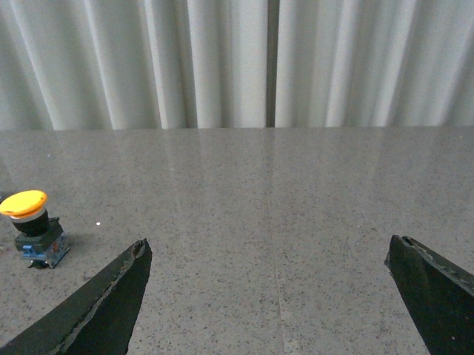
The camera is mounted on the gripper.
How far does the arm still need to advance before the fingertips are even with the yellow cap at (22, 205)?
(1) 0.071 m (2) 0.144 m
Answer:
(2)
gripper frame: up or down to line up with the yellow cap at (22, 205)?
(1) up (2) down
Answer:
(2)
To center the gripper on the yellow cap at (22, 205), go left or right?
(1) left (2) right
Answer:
(1)
